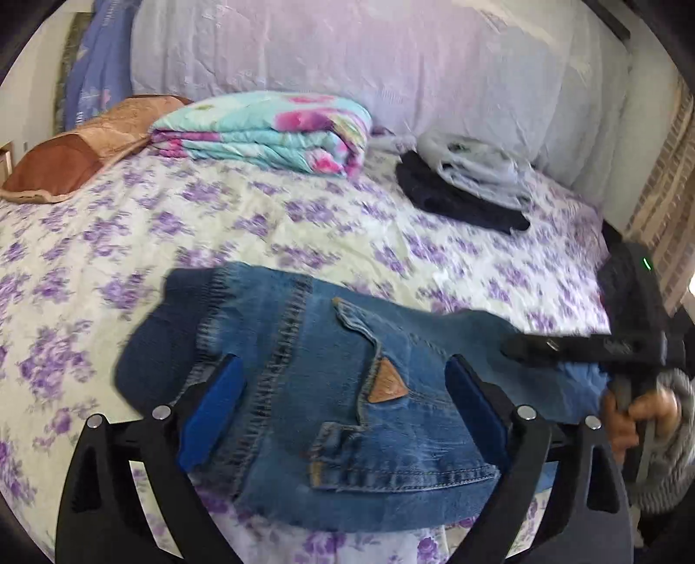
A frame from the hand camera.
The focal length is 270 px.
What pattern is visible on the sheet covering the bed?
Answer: Purple flowers on a pale background
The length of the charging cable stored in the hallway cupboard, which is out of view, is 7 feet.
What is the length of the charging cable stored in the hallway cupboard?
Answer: 7 feet
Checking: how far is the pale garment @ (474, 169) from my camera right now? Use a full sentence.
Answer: From the viewpoint of this photo, the pale garment @ (474, 169) is 0.424 meters away.
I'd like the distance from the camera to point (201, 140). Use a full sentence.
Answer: The camera is separated from point (201, 140) by 0.410 meters.
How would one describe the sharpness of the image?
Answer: The image is somewhat soft, with visible blurring toward the edges.
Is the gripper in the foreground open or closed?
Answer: Open
